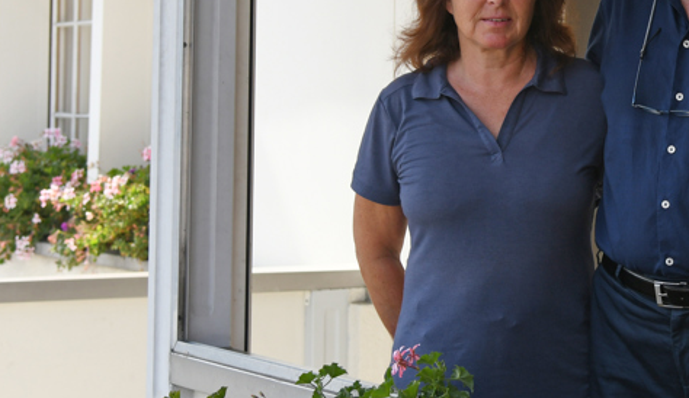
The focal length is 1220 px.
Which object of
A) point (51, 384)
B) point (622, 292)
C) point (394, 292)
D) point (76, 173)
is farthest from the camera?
point (76, 173)

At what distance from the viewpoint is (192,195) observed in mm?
2244

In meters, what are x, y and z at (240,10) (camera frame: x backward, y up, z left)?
(-2.26, 0.35, 0.19)

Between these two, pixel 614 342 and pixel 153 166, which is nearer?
pixel 614 342

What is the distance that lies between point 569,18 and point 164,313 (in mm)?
935

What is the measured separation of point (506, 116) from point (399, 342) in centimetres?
41

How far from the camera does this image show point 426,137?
1942 mm

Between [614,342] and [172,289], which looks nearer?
[614,342]

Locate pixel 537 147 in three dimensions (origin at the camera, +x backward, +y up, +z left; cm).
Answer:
(-187, 8, -30)

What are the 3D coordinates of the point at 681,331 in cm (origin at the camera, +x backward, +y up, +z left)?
(-174, -19, -49)

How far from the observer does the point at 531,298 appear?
6.10ft

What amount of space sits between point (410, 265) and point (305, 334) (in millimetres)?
2599

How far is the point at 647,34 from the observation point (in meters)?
1.81

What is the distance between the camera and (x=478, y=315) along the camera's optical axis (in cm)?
187

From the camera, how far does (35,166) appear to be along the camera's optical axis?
6.86 meters

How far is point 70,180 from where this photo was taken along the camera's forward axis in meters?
6.70

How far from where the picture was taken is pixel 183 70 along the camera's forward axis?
7.28 feet

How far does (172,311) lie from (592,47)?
0.90 m

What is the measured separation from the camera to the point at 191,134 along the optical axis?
7.33ft

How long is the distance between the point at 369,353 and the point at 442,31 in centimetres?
278

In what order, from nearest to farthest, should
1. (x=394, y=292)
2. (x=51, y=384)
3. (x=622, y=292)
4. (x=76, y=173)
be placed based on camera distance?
1. (x=622, y=292)
2. (x=394, y=292)
3. (x=51, y=384)
4. (x=76, y=173)

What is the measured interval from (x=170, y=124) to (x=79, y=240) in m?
4.18

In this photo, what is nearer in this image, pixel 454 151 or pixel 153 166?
pixel 454 151
